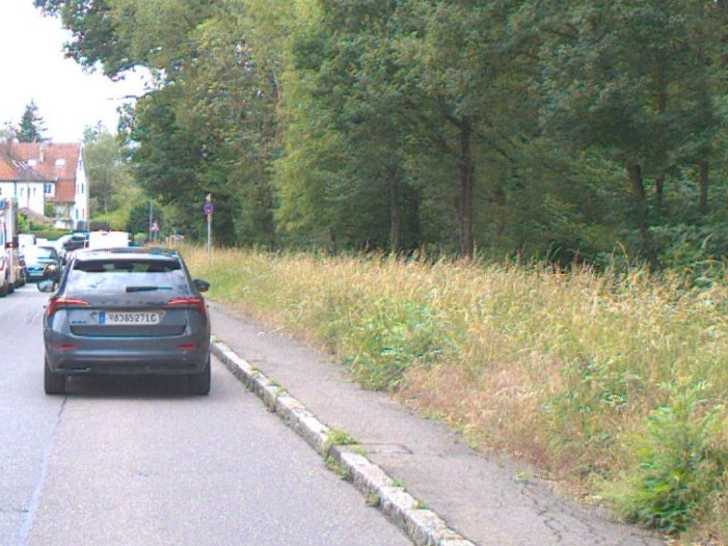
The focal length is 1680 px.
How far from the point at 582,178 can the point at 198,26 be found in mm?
37885

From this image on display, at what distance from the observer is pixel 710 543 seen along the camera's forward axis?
8495 mm

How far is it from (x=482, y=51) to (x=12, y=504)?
48.2 feet

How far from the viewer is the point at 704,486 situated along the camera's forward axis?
885 cm

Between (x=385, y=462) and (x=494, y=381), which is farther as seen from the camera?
(x=494, y=381)

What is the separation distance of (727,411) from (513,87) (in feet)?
49.5

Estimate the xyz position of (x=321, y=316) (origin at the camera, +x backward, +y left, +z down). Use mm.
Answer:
(-24472, 619, 600)

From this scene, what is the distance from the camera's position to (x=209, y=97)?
66.1 m

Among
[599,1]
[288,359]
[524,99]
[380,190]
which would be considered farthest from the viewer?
[380,190]

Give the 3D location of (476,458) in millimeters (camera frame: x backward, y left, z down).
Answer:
(-11612, -748, 1197)

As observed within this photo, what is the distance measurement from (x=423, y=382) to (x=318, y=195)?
33.4m

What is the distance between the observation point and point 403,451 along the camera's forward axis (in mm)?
11702

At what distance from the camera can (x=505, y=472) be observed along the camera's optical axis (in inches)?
425

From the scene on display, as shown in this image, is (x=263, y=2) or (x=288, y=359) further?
(x=263, y=2)

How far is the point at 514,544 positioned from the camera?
323 inches

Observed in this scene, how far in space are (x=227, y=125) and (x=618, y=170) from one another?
1485 inches

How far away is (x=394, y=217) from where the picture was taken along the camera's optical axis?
153 feet

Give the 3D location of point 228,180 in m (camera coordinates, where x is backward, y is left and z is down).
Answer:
(-67.43, 5.43, -3.55)

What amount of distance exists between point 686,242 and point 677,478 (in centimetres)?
1199

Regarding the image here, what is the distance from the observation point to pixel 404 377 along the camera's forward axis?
1667cm

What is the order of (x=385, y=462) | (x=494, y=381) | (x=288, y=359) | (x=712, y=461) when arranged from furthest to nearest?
(x=288, y=359), (x=494, y=381), (x=385, y=462), (x=712, y=461)

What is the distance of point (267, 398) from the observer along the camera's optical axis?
16.7m

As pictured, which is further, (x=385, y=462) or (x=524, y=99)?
(x=524, y=99)
